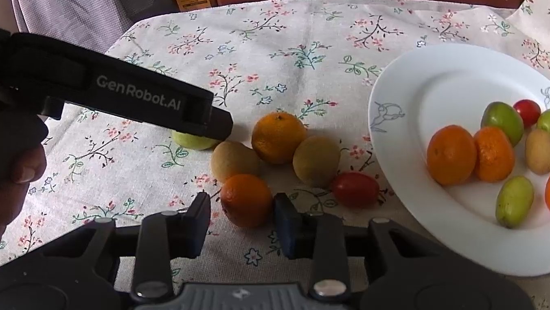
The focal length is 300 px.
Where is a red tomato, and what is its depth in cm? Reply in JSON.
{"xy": [355, 189], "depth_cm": 15.2}
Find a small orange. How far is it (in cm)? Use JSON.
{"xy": [246, 199], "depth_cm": 13.5}
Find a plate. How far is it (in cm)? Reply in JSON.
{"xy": [448, 83], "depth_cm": 20.0}
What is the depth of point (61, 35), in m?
0.53
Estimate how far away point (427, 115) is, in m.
0.18
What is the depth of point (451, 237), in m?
0.12
